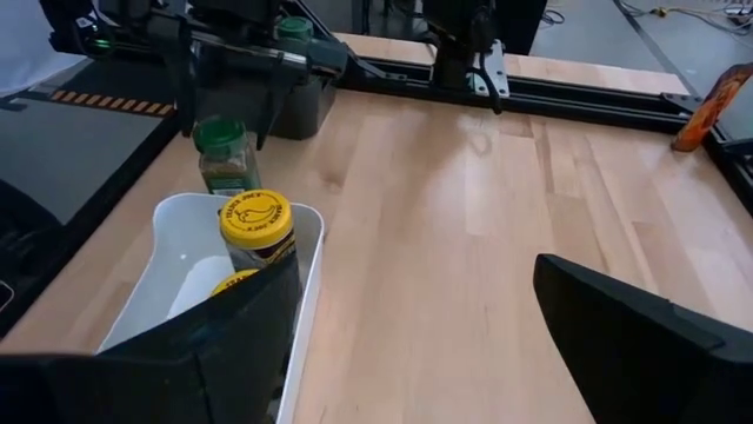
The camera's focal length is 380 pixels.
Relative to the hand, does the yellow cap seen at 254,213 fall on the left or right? Left.
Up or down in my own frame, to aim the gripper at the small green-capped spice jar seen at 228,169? Down.
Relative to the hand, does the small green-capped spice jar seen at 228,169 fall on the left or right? Left.
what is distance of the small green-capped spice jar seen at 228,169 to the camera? ~0.343 m.
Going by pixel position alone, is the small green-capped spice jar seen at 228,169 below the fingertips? No.
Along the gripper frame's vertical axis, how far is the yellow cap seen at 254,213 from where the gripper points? Down 0.038 m.
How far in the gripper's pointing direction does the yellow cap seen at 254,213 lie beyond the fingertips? ~0.148 m.
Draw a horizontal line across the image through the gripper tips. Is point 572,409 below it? Yes.
